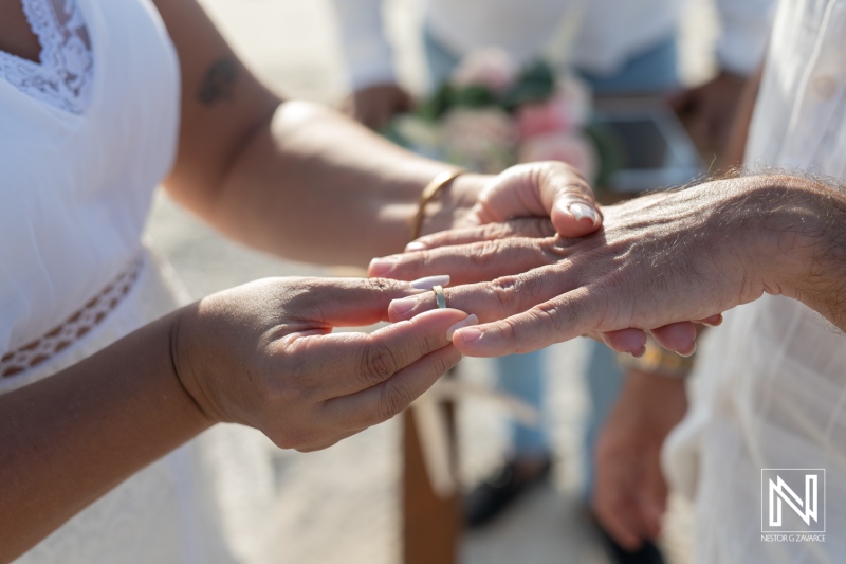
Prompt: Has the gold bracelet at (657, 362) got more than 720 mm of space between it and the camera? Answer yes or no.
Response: yes

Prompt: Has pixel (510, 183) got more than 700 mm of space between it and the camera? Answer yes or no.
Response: yes

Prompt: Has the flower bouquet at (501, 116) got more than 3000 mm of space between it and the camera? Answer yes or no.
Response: no

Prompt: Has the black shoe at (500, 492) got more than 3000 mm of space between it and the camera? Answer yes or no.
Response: no

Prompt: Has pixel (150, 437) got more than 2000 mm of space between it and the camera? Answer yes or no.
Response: no

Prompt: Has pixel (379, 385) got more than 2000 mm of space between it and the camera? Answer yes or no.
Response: no

